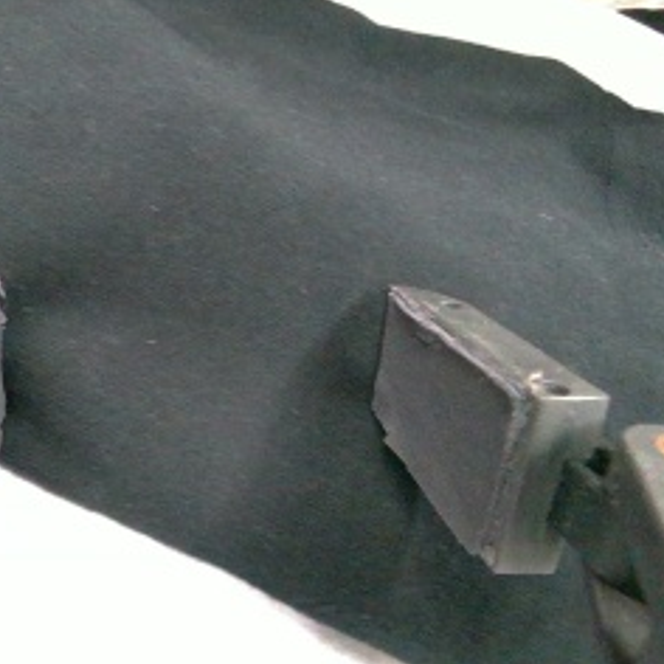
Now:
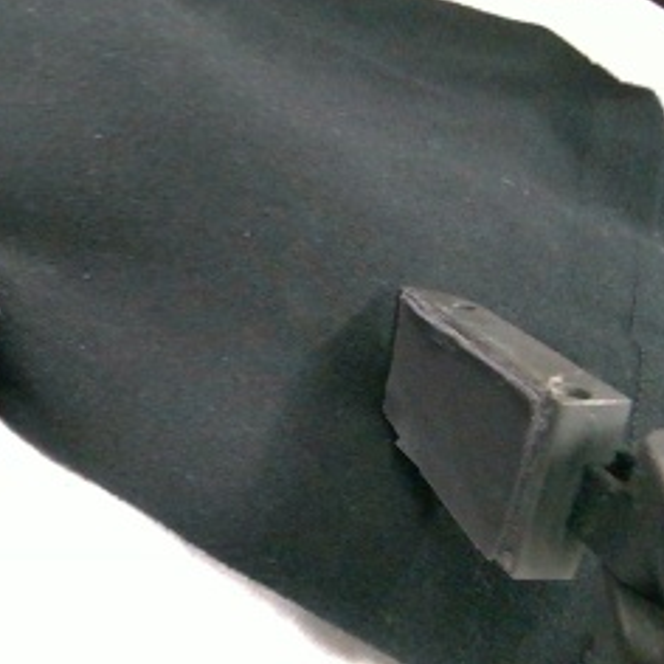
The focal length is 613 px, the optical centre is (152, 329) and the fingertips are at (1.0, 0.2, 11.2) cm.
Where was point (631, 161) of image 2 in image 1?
[656, 185]
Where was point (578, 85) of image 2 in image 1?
[592, 113]
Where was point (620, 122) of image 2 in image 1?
[639, 147]
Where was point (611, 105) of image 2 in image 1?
[628, 131]
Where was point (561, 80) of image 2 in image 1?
[576, 108]
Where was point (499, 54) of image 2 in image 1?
[513, 87]
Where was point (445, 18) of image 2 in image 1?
[458, 56]
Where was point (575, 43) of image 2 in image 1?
[587, 75]
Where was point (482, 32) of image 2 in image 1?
[495, 67]
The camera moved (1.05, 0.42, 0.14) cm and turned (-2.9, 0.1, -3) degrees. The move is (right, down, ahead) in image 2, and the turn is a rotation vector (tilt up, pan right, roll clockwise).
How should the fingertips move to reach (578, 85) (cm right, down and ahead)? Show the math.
In image 1: (592, 113)
Lens distortion: small
Without the rotation = (592, 113) rotated by (2.9, -0.1, 3) degrees = (610, 102)
Parallax in x = 610 − 578 = 32 px
Pixels from centre = 610 − 152 = 458 px
Depth = (focal length × move right − pixels from centre × move ahead) / parallax = (613 × 1.05 − 458 × 0.14) / 32 = (643.65 − 64.12) / 32 = 579.53 / 32 = 18.1 cm
Right of the camera ≈ 12.7 cm
Down from the camera ≈ -7.3 cm
From the fingertips = (right, down, depth) − fingertips = (12.7, -7.3, 18.1) − (1.0, 0.2, 11.2) = (11.7, -7.5, 6.9) cm
Would closing now pinch that exact spot? no
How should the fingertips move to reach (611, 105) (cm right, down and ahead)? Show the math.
In image 1: (628, 131)
Lens distortion: small
Without the rotation = (628, 131) rotated by (2.9, -0.1, 3) degrees = (645, 122)
Parallax in x = 645 − 611 = 34 px
Pixels from centre = 645 − 152 = 493 px
Depth = (focal length × move right − pixels from centre × move ahead) / parallax = (613 × 1.05 − 493 × 0.14) / 34 = (643.65 − 69.02) / 34 = 574.63 / 34 = 16.9 cm
Right of the camera ≈ 12.8 cm
Down from the camera ≈ -6.3 cm
From the fingertips = (right, down, depth) − fingertips = (12.8, -6.3, 16.9) − (1.0, 0.2, 11.2) = (11.8, -6.5, 5.7) cm
Would closing now pinch that exact spot? no
